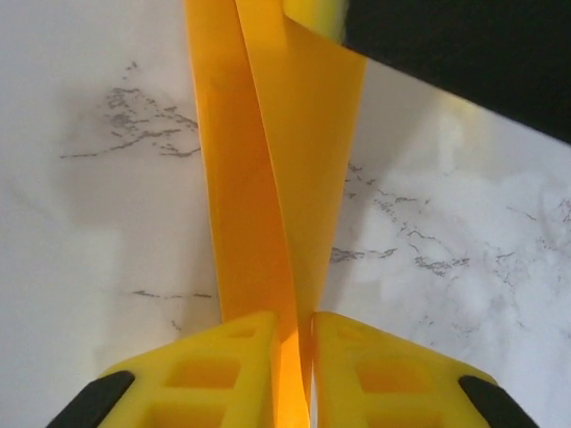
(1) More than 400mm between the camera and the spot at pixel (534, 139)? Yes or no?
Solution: No
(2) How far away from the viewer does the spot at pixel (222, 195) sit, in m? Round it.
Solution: 0.09m
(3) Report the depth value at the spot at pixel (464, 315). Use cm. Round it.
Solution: 14cm
